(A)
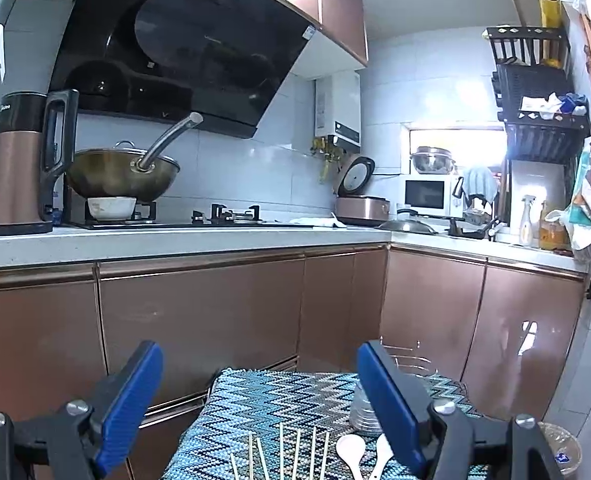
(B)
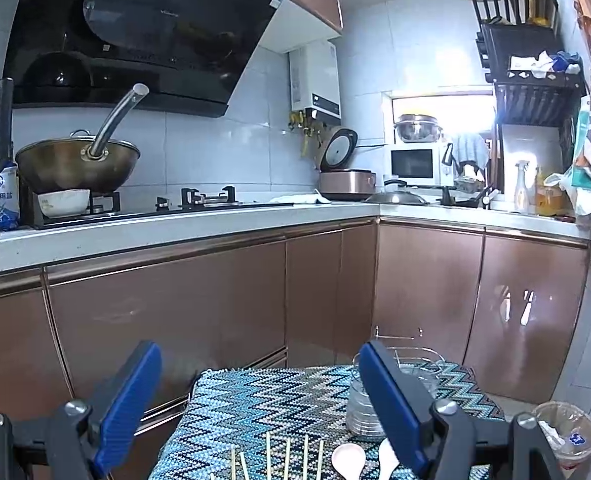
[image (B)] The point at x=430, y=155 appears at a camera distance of 5 ft.
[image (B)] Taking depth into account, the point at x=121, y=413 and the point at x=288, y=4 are 5 ft apart.
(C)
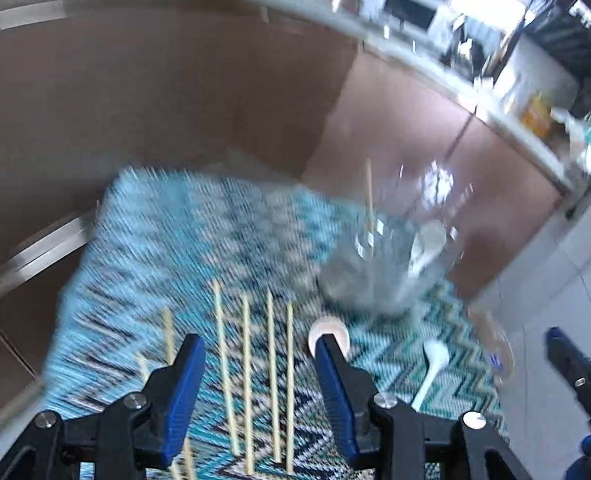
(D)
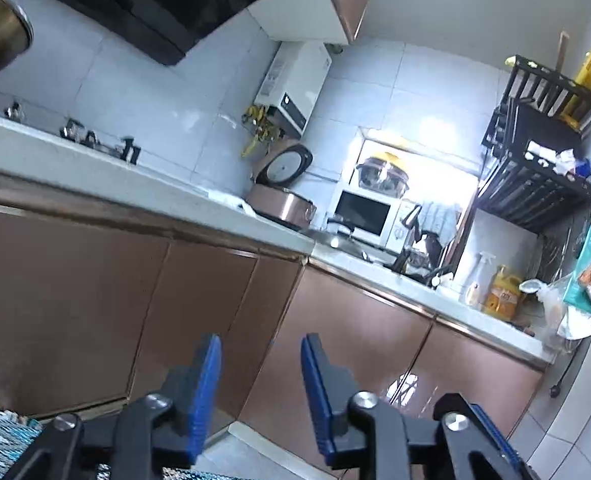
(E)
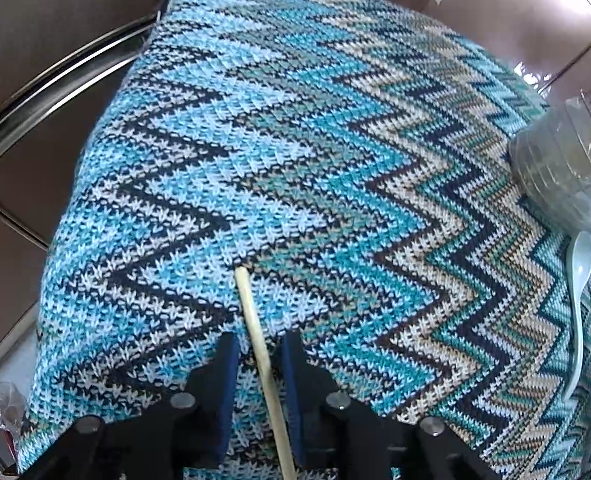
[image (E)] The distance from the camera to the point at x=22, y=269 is 1 ft.
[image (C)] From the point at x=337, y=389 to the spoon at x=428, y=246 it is 1 ft.
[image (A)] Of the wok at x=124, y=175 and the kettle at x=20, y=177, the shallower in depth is the kettle.
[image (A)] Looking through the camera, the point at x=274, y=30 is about 3 ft away.
